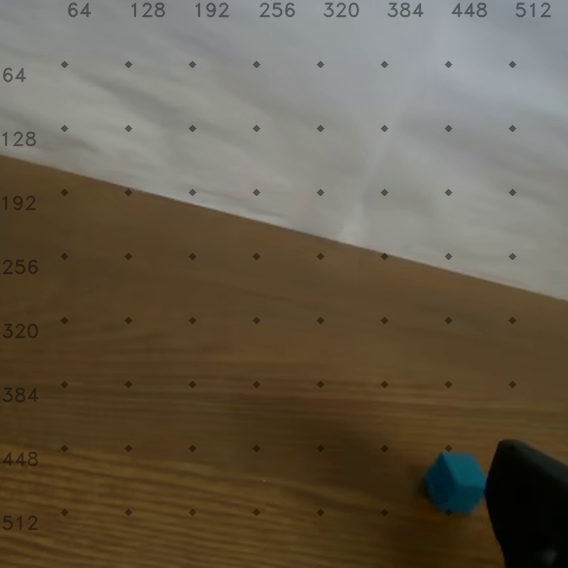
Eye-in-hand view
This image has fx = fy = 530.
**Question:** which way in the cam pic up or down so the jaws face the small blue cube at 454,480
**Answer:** down

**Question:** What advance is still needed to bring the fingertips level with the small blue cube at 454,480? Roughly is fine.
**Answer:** 179 mm

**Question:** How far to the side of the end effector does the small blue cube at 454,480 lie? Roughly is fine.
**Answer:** right 133 mm

